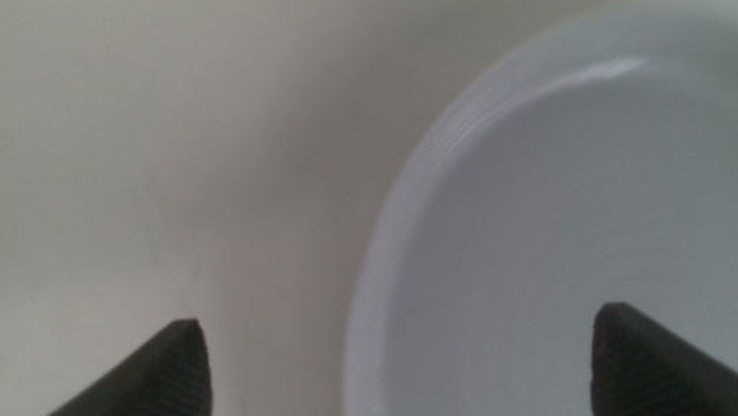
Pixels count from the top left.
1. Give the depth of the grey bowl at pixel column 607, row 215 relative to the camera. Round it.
roughly 19 centimetres
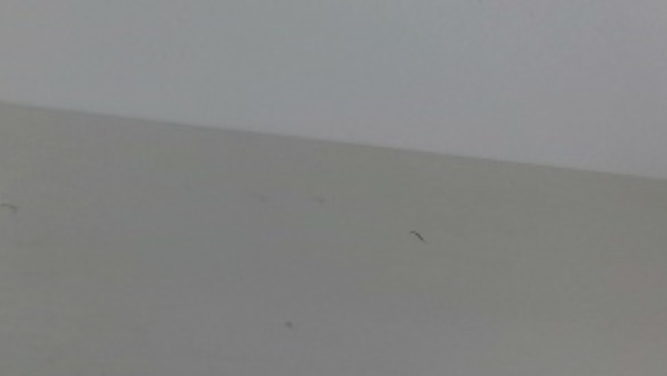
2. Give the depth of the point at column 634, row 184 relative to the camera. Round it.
roughly 64 centimetres
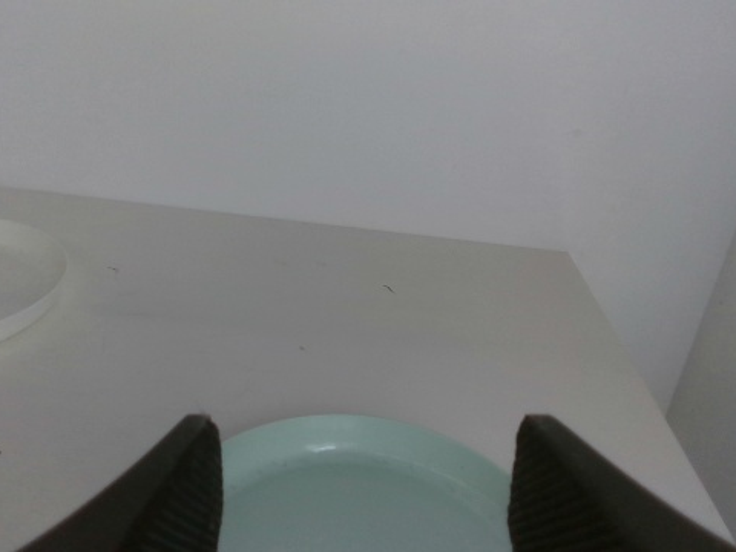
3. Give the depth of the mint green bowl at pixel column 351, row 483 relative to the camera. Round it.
roughly 35 centimetres
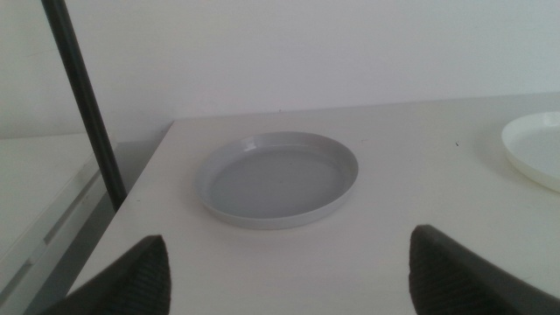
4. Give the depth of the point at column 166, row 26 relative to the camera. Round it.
roughly 59 centimetres
